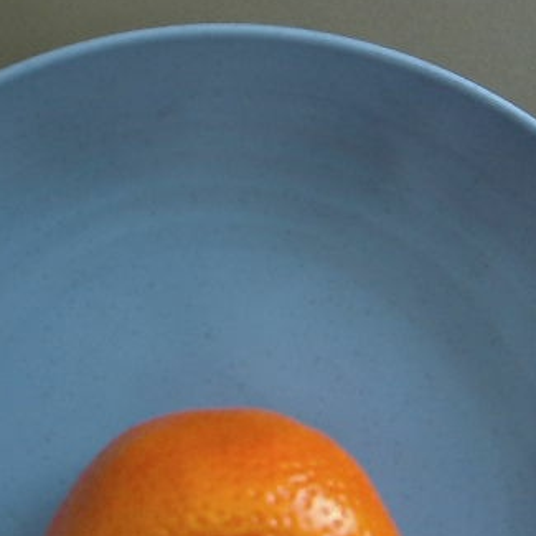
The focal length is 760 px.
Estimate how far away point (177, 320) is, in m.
0.179
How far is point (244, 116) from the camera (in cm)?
17.2
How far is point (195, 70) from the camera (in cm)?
16.6
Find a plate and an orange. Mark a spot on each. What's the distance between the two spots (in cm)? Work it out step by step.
Plate: at (144, 225), depth ≈ 18.0 cm
Orange: at (235, 502), depth ≈ 13.2 cm
Gap in the image plane ≈ 5.0 cm
Depth gap = 18.0 - 13.2 = 4.8 cm
Distance = √(gap in the image plane² + depth gap²) = √(5.0² + 4.8²) = 6.9 cm
